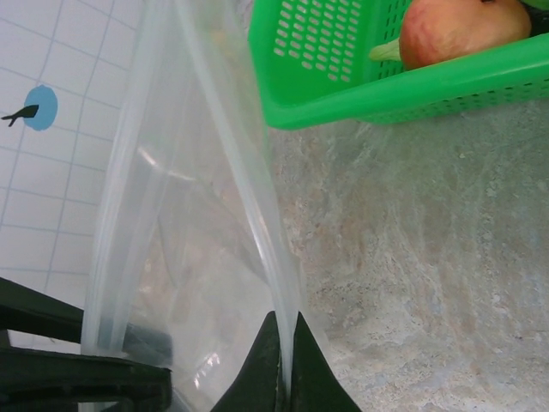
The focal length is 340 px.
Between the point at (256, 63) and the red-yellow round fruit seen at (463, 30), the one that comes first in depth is the red-yellow round fruit seen at (463, 30).
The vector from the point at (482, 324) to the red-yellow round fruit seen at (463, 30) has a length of 5.9 inches.
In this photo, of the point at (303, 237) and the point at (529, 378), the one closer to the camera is the point at (529, 378).
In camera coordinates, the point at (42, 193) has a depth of 24.7 inches.
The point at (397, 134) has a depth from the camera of 9.7 inches.
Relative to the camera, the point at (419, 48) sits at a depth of 6.4 inches.
